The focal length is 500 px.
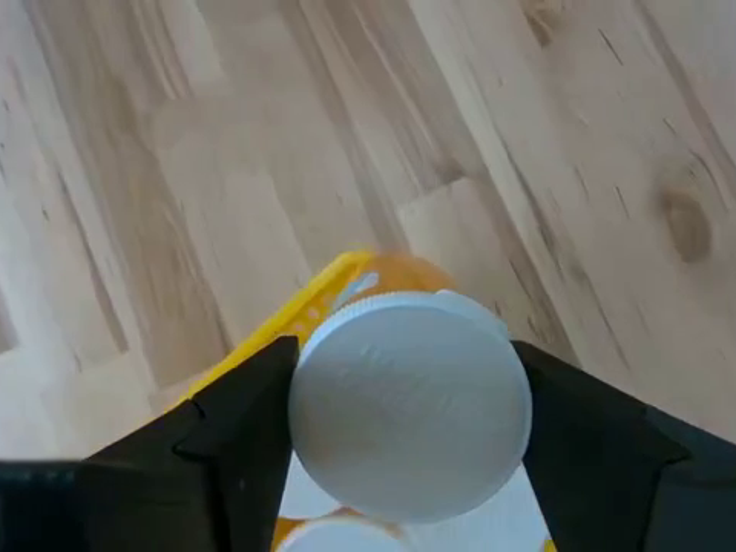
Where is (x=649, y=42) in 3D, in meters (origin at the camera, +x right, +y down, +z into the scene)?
(0.125, -0.104, 0.221)

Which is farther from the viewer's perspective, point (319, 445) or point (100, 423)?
point (100, 423)

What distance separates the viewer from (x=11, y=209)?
0.232 meters

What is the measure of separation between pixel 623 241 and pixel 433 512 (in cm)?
16.6

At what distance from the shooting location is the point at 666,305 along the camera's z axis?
0.212 m

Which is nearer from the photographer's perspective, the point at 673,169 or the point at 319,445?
the point at 319,445

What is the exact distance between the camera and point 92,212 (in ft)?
0.753

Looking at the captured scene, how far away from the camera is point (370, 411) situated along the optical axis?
93mm

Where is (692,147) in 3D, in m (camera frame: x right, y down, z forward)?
(0.141, -0.056, 0.216)

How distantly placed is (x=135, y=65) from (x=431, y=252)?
0.165 meters

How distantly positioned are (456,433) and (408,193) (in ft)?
0.476

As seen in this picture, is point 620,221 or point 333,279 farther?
point 620,221

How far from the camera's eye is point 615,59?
221mm

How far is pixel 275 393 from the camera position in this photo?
83 mm

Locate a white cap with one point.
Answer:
(405, 402)

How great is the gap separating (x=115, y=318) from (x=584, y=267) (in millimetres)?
210

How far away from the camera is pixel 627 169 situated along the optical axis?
8.54 inches

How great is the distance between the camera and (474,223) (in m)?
0.219
